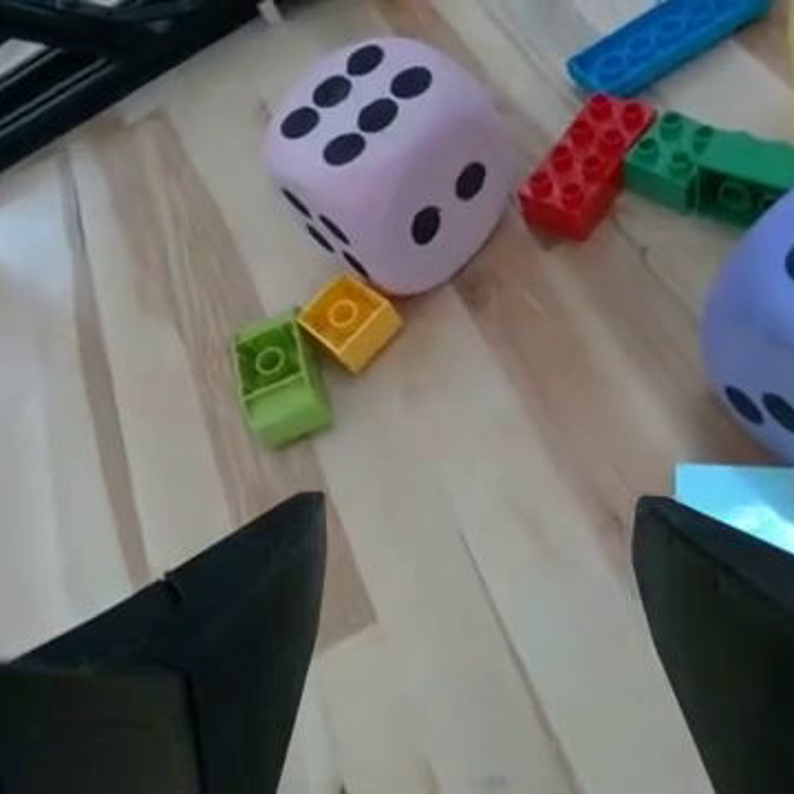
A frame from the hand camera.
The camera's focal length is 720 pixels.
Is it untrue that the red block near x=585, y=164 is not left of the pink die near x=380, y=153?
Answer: no
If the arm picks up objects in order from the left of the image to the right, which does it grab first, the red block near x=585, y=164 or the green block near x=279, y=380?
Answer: the green block
